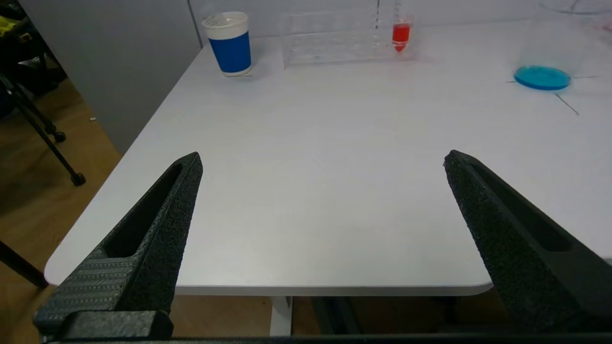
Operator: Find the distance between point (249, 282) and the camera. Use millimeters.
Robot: ~267 millimeters
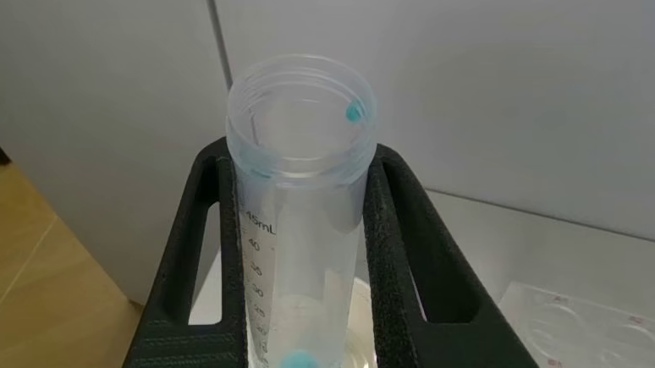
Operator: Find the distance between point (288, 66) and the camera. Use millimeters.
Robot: ~122 millimeters
